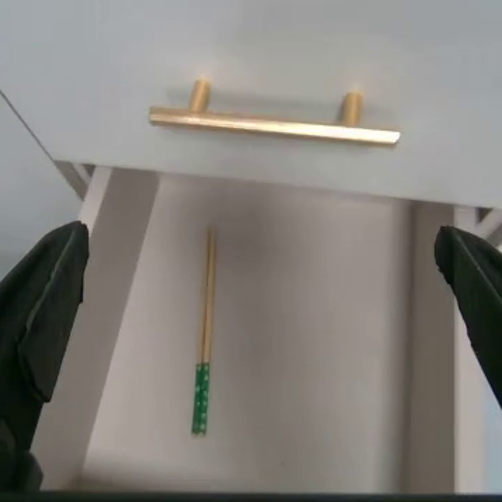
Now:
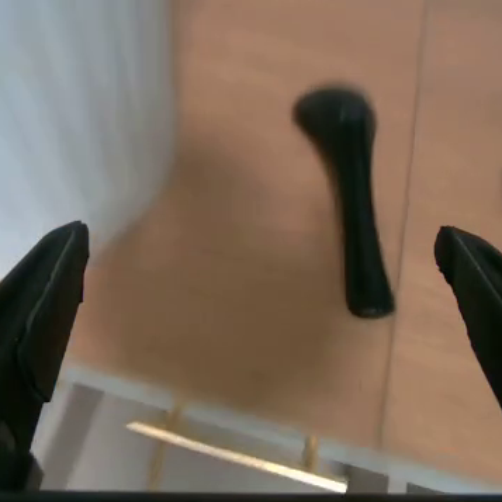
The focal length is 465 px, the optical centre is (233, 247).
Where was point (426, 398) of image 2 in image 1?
out of view
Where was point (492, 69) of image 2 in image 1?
out of view
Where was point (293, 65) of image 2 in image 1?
out of view
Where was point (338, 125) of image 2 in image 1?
out of view
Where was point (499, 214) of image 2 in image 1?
out of view
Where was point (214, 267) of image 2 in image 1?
out of view
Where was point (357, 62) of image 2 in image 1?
out of view
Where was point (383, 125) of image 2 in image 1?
out of view
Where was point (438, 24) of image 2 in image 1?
out of view
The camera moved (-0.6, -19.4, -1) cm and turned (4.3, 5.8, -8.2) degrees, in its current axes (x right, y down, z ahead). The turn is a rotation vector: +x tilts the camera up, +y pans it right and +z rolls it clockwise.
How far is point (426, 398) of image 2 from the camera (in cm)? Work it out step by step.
In image 1: out of view, so can't triangulate
Depth ≈ 19.2 cm
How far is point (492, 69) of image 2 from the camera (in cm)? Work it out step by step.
In image 1: out of view, so can't triangulate
Depth ≈ 30.4 cm
